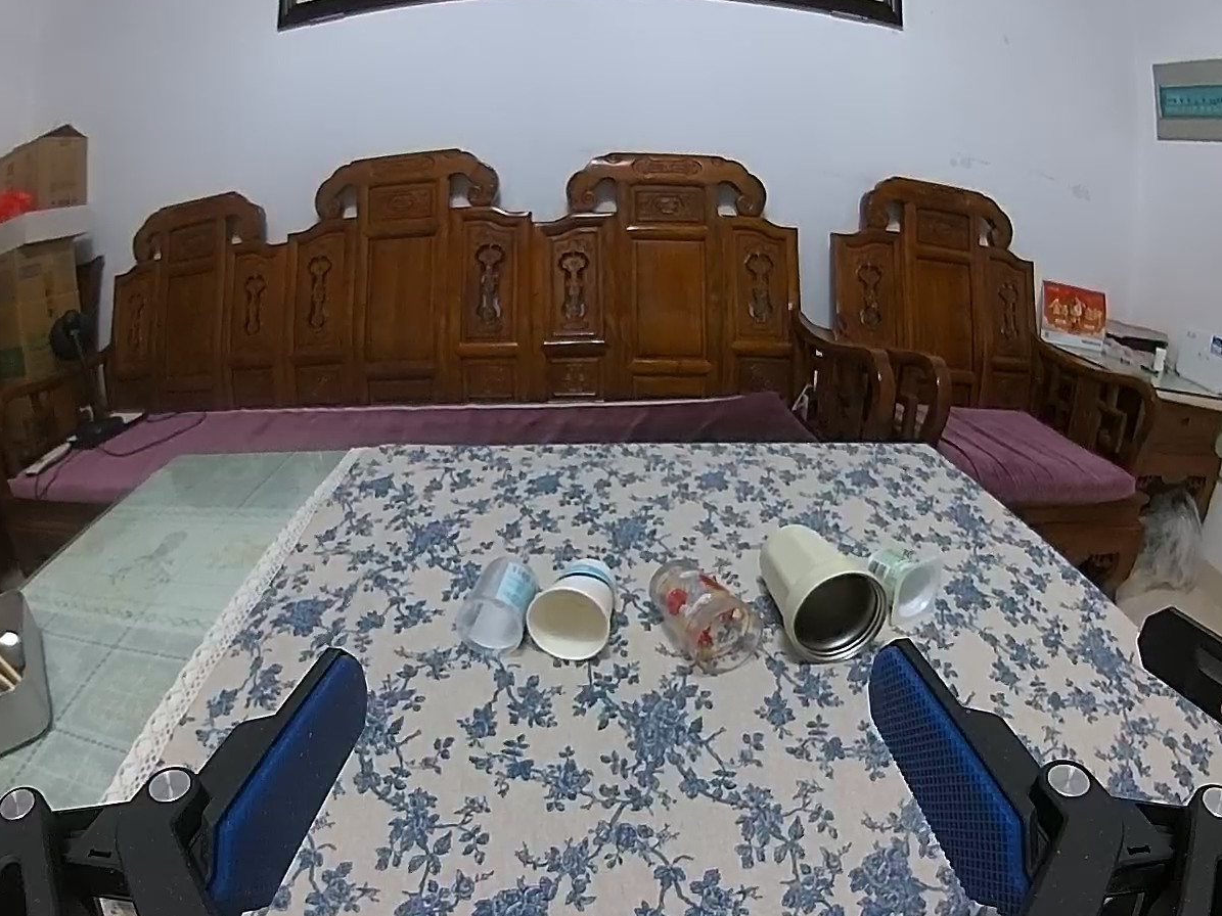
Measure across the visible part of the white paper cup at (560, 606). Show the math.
Real size ~ 6.9 cm
Endpoints: (531, 602), (612, 614)
Size in the image = sqrt((612 - 531)**2 + (614 - 602)**2) = 82 px
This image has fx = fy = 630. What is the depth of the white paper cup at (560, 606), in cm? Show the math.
Distance from the camera = focal length * real size / size in the image = 630 * 6.9 / 82 = 53.0 cm
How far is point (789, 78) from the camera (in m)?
1.44
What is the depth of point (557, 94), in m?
1.45
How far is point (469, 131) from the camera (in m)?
1.48
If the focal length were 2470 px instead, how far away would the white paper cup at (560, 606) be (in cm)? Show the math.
Distance from the camera = focal length * real size / size in the image = 2470 * 6.9 / 82 = 207.8 cm
